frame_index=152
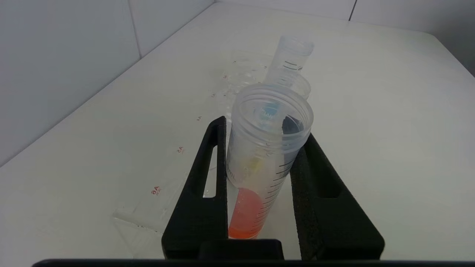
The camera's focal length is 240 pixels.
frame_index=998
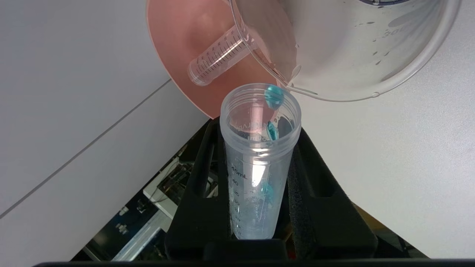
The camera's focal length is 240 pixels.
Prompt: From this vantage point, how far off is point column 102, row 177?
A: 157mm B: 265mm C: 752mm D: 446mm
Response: D

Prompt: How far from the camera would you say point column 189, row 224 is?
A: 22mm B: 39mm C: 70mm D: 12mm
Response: C

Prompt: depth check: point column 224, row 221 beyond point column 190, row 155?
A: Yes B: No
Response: B

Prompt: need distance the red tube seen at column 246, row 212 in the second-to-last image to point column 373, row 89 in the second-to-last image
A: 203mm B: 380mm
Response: B

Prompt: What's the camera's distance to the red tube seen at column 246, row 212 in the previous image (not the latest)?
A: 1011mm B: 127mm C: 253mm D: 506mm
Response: B

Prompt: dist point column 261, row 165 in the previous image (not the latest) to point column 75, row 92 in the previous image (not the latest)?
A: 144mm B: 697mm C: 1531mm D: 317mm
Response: D

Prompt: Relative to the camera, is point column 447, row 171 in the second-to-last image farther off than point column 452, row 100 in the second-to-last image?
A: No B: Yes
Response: A

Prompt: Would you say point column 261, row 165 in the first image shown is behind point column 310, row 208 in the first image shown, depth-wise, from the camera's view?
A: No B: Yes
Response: B

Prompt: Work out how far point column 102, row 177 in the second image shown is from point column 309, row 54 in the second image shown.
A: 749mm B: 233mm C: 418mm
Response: C

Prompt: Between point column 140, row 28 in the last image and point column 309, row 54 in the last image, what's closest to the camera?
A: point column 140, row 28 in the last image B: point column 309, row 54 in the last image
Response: B

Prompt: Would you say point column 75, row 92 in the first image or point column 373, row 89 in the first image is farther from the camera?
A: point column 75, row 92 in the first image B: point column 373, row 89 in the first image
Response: B

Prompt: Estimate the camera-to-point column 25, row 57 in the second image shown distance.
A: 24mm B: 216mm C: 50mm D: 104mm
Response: B

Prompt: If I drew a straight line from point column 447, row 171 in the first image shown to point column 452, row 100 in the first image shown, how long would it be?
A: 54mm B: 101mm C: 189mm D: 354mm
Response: C

